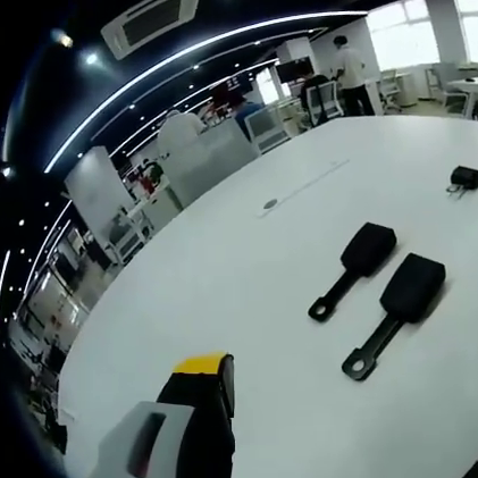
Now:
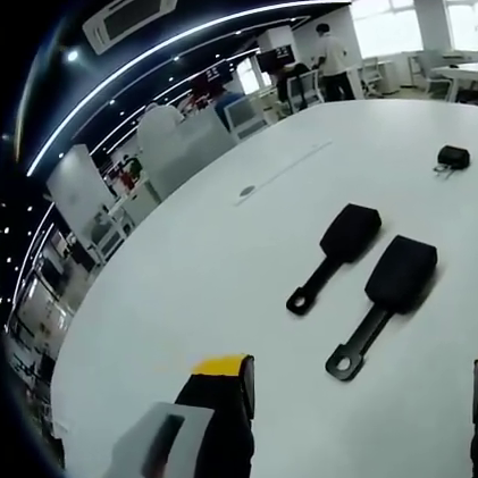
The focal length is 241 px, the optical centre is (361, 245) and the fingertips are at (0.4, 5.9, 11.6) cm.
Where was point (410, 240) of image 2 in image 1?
[421, 257]
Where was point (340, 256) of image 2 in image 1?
[358, 270]
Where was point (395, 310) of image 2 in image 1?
[406, 319]
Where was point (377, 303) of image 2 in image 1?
[390, 313]
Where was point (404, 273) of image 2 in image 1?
[415, 287]
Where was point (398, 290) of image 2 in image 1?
[410, 302]
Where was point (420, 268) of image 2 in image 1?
[430, 283]
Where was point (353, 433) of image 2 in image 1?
[364, 428]
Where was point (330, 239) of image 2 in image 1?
[350, 254]
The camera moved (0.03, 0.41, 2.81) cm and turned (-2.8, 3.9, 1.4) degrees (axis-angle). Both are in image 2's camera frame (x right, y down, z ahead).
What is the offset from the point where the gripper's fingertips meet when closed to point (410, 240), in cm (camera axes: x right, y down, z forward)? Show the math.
Same point in image 1: (421, 257)
Lens distortion: small
Corrected for the turn = (421, 257) rotated by (2.8, -3.9, -1.4) degrees = (404, 244)
Shift in x = 404 - 410 = -6 px, too small to triangulate
Estimated depth ~ 25.1 cm
Right of the camera = (x - centre x) * depth / focal length = (410 - 361) * 25.1 / 241 = 5.1 cm
Down from the camera = (y - centre y) * depth / focal length = (240 - 245) * 25.1 / 241 = -0.5 cm
From the fingertips = (right, down, depth) - fingertips = (5.1, -0.5, 25.1) - (0.4, 5.9, 11.6) = (4.7, -6.4, 13.5) cm
If I closed now, would that point be between the fingertips? no
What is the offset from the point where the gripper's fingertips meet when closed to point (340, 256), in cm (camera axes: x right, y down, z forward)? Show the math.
Same point in image 1: (358, 270)
Lens distortion: small
Corrected for the turn = (358, 270) rotated by (2.8, -3.9, -1.4) degrees = (342, 258)
Shift in x = 342 - 340 = 2 px, too small to triangulate
Estimated depth ~ 27.7 cm
Right of the camera = (x - centre x) * depth / focal length = (340 - 361) * 27.7 / 241 = -2.4 cm
Down from the camera = (y - centre y) * depth / focal length = (256 - 245) * 27.7 / 241 = 1.3 cm
From the fingertips = (right, down, depth) - fingertips = (-2.4, 1.3, 27.7) - (0.4, 5.9, 11.6) = (-2.8, -4.6, 16.1) cm
If I closed now, would that point be between the fingertips? no
